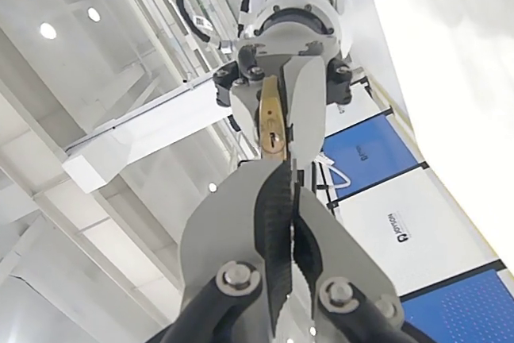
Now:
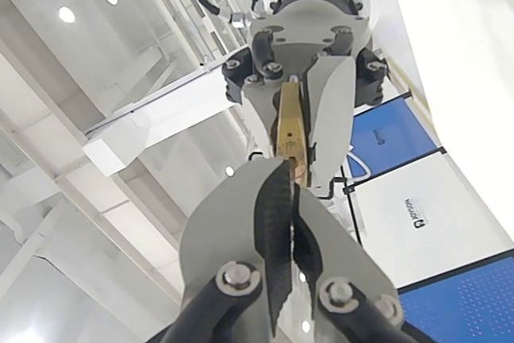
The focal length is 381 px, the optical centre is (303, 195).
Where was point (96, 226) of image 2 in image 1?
[75, 244]
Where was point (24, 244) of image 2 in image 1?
[0, 264]
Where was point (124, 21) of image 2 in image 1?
[106, 37]
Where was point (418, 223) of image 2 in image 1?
[401, 237]
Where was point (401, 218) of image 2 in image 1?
[385, 233]
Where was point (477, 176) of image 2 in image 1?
[456, 189]
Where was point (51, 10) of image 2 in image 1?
[32, 26]
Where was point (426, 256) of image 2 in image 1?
[410, 270]
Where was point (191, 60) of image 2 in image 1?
[174, 77]
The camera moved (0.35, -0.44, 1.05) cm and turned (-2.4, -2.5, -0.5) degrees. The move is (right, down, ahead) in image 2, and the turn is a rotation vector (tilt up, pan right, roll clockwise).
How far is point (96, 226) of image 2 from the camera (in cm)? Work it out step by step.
Same point in image 1: (75, 244)
Lens distortion: small
Without the rotation = (75, 244) rotated by (2.4, 2.5, 0.5) degrees = (98, 225)
Parallax in x = 98 - 96 = 2 px, too small to triangulate
Depth by eye ≈ 427.3 cm
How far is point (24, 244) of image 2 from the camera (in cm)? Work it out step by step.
Same point in image 1: (0, 264)
Lens distortion: too large to triangulate
Depth by eye ≈ 343.7 cm
